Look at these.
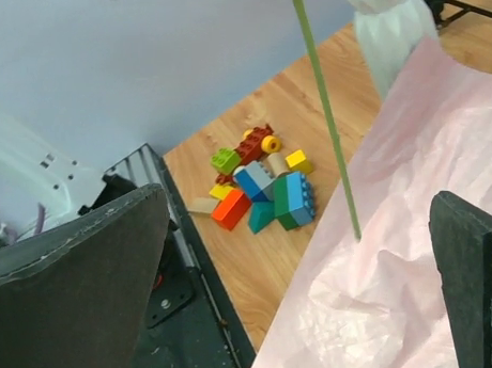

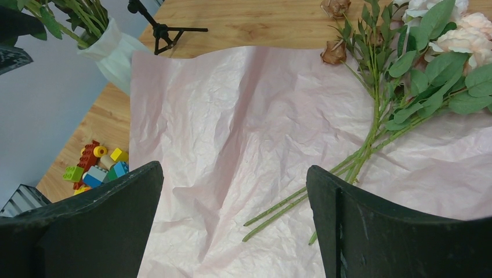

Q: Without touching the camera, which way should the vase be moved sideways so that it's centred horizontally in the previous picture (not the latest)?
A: left
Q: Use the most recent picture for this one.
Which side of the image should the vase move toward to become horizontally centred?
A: right
